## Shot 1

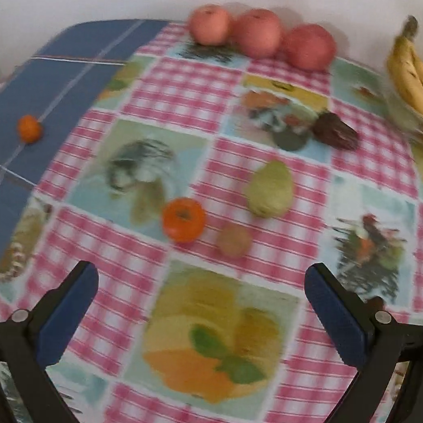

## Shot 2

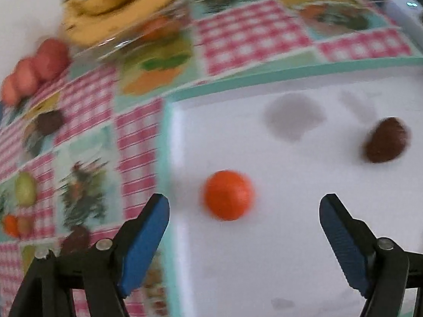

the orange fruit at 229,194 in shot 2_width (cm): 4.1
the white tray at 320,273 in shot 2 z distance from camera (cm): 15.7
